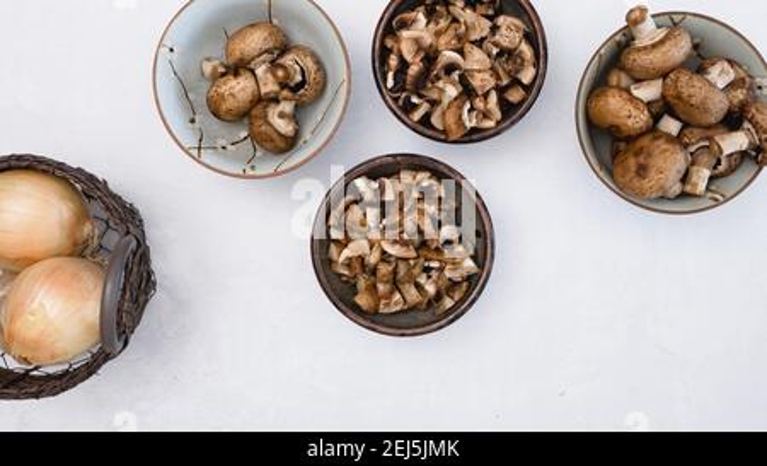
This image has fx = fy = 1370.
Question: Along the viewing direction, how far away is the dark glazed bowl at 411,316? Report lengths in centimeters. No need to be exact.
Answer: 108

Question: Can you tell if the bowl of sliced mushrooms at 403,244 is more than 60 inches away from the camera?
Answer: No

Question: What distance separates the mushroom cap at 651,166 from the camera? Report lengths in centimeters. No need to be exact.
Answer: 102

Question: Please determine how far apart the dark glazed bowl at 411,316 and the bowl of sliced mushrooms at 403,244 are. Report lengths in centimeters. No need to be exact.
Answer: 6

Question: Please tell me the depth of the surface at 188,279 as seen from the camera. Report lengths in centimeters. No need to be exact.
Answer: 112

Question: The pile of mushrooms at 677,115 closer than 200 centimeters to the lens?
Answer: Yes

